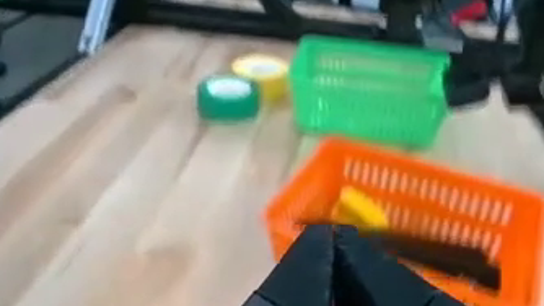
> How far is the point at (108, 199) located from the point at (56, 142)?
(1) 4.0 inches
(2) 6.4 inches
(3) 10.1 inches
1
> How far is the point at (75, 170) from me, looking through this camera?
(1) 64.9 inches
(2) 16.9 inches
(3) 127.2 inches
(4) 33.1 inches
2
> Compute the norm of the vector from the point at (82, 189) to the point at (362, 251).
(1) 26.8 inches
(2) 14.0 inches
2
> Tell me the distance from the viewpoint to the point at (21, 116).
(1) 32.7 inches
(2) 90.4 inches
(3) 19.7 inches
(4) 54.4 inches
3
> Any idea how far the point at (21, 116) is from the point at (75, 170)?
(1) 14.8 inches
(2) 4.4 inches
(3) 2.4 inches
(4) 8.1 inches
2
